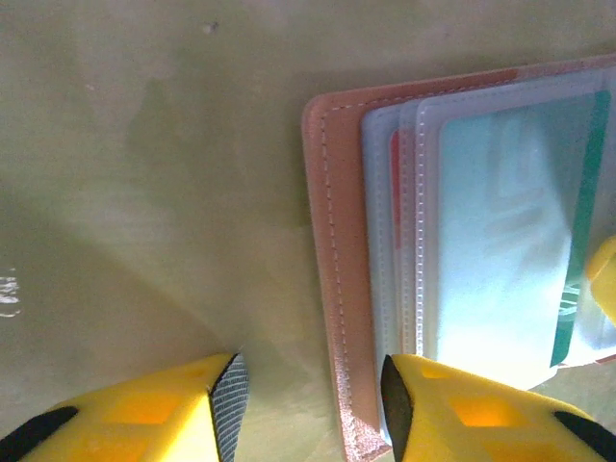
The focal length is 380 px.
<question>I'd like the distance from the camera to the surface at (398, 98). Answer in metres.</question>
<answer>About 0.084 m from the camera.</answer>
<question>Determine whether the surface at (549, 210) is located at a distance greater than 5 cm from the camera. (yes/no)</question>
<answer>Yes.</answer>
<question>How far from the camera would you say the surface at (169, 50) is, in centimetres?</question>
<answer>The depth is 6.8 cm.</answer>
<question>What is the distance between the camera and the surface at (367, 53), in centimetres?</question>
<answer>I'd say 8.2 cm.</answer>
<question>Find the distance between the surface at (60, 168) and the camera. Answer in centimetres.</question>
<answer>The camera is 6.7 cm from the surface at (60, 168).</answer>
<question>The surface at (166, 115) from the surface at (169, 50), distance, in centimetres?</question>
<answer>About 1.1 cm.</answer>
